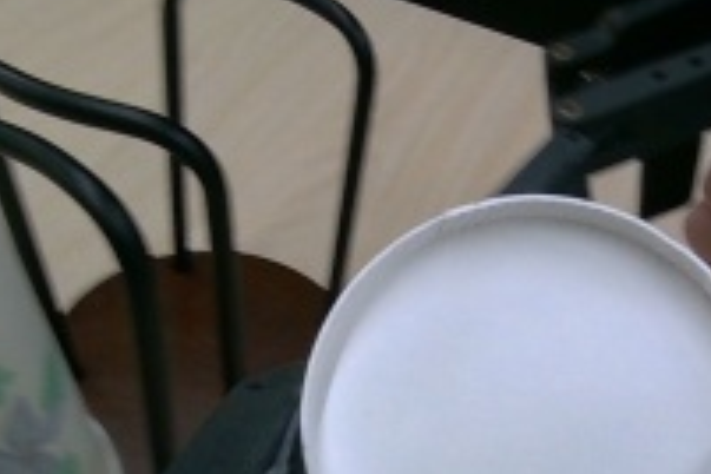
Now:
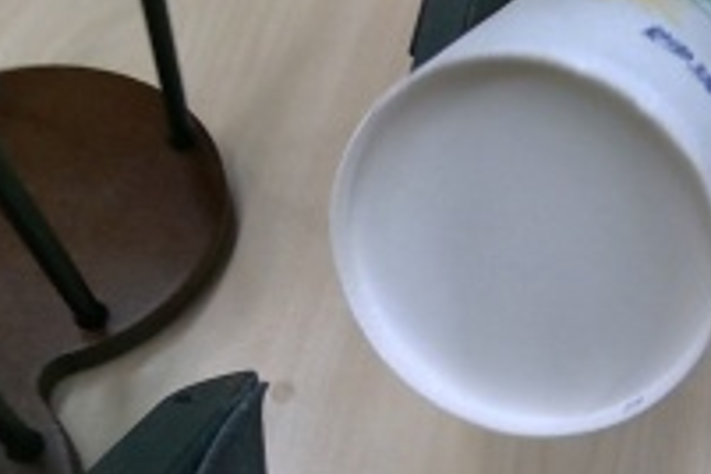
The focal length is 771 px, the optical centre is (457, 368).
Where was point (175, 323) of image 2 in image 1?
hidden
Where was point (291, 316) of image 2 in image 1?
out of view
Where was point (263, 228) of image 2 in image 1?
hidden
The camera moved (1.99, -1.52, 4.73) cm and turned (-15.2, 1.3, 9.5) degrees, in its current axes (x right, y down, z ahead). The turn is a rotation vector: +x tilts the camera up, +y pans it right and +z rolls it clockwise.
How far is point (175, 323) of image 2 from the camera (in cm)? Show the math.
In image 1: hidden, so can't triangulate
Depth by eye ≈ 21.3 cm
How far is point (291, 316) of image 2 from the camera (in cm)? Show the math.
In image 1: out of view, so can't triangulate
Depth by eye ≈ 21.8 cm
